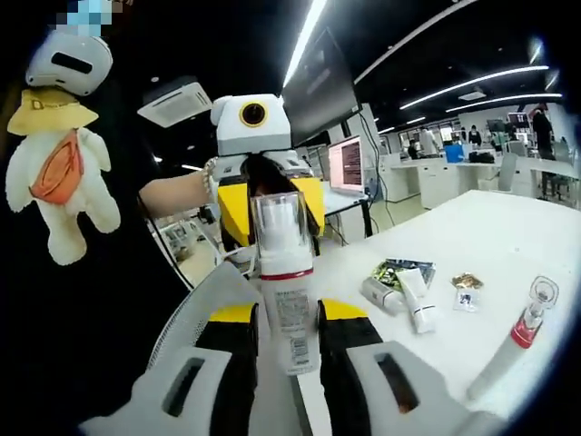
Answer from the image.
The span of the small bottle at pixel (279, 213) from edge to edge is 27 millimetres.
